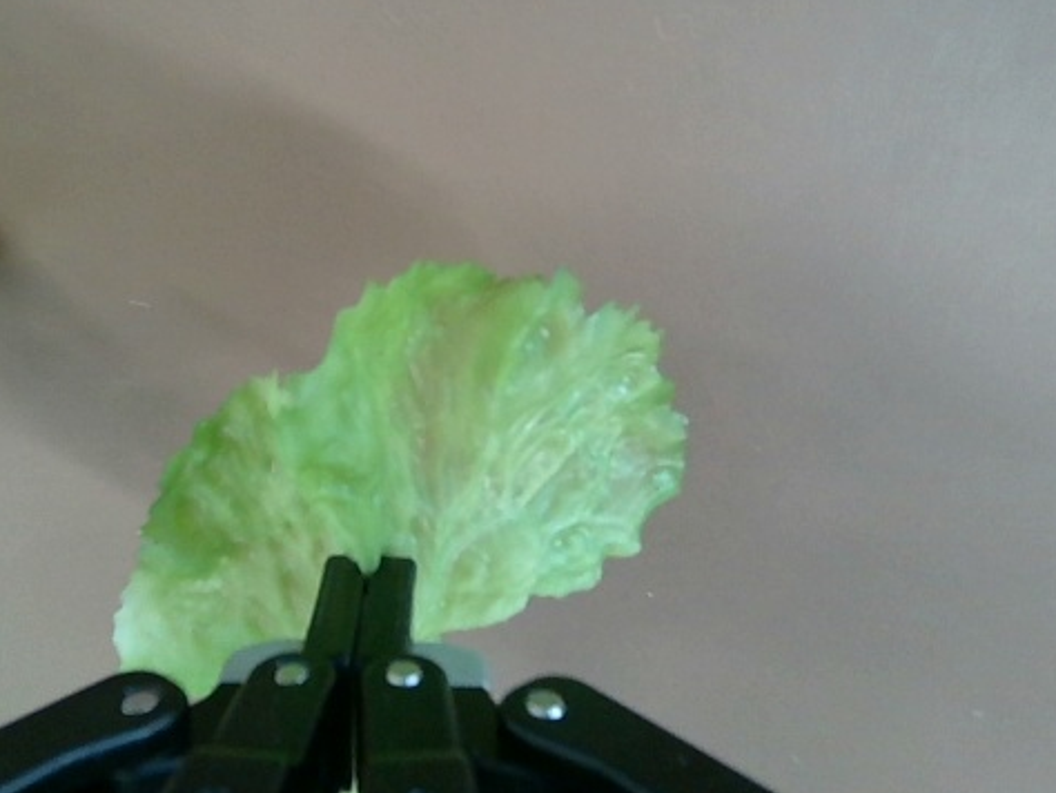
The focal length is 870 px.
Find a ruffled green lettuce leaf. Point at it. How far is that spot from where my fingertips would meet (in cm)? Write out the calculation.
Where the fingertips would meet: at (374, 611), depth ≈ 16.4 cm
Ruffled green lettuce leaf: at (428, 451), depth ≈ 16.4 cm
Ahead = object depth − fingertip depth = 16.4 − 16.4 = 0.0 cm
Right of the fingertips ≈ 1.0 cm
Down from the fingertips ≈ -3.1 cm
Straight-line distance = √(ahead² + right² + down²) = √(0.0² + 1.0² + (-3.1)²) = 3.3 cm
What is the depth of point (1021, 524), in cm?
31.1
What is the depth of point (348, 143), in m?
0.276
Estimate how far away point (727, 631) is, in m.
0.338
